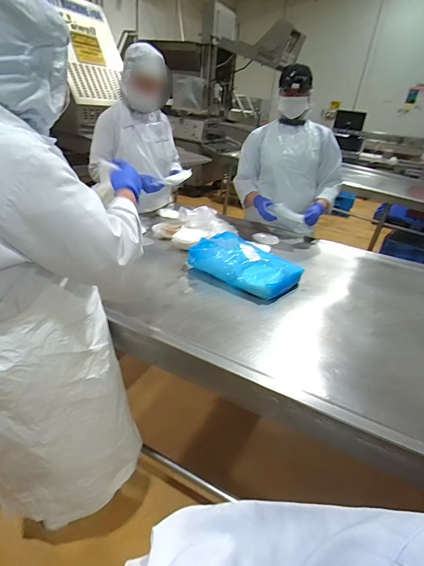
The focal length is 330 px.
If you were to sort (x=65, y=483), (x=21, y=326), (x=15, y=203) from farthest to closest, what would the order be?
(x=65, y=483)
(x=21, y=326)
(x=15, y=203)

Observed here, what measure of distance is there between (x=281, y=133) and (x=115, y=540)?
1.82 metres

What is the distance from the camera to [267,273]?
3.635ft

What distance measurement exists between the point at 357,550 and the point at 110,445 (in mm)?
912

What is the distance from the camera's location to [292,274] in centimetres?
115.8

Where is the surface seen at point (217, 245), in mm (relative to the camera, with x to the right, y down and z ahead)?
(22, -139, 1229)

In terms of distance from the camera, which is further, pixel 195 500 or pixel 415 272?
pixel 415 272

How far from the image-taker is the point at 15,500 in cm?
92.2

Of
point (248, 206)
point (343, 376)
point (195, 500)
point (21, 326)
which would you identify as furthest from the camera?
point (248, 206)

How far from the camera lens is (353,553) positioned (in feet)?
0.60

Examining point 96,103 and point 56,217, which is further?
point 96,103

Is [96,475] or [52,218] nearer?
[52,218]

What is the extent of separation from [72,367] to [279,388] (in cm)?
48.5

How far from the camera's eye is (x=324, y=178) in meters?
1.61

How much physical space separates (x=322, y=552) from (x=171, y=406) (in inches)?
70.32

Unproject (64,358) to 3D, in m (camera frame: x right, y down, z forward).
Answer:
(-0.337, 0.172, 0.748)

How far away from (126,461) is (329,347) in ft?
2.39

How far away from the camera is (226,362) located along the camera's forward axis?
0.81m

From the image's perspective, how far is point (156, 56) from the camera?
4.667 feet

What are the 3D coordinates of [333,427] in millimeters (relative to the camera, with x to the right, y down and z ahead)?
(265, 314, 715)

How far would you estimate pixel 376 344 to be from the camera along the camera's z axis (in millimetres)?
946

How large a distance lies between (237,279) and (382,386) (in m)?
0.52

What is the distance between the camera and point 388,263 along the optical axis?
150.1cm
